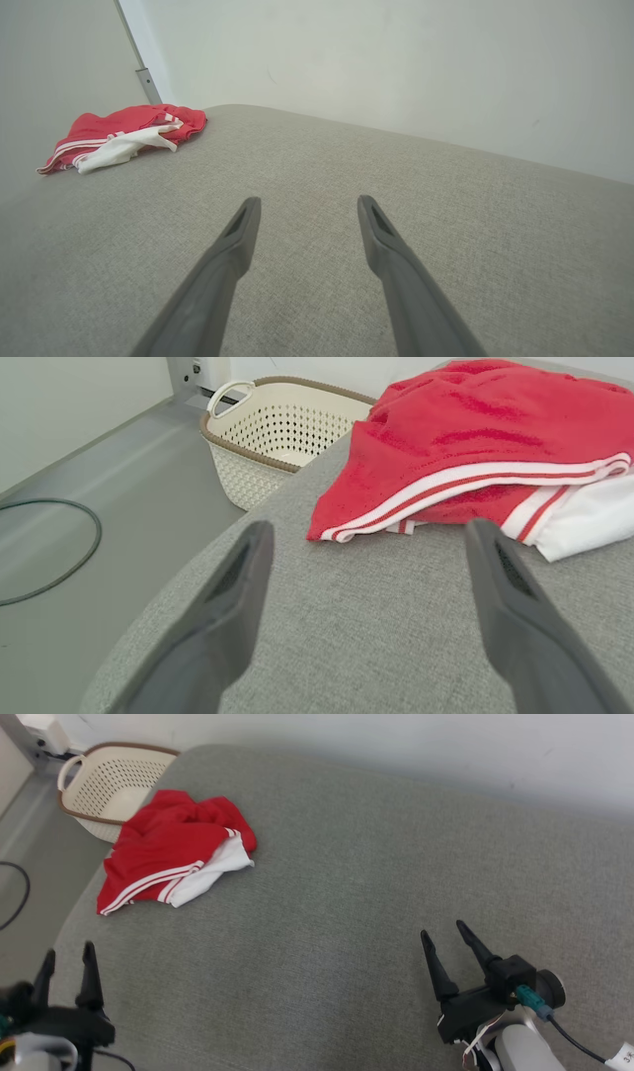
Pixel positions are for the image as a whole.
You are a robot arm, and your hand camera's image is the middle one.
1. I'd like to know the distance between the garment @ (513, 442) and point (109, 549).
about 25.8in
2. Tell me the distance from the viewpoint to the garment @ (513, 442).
about 9.6in
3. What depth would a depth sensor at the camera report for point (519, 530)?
about 8.9in
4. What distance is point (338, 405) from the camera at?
about 30.9in
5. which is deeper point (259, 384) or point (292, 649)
point (259, 384)
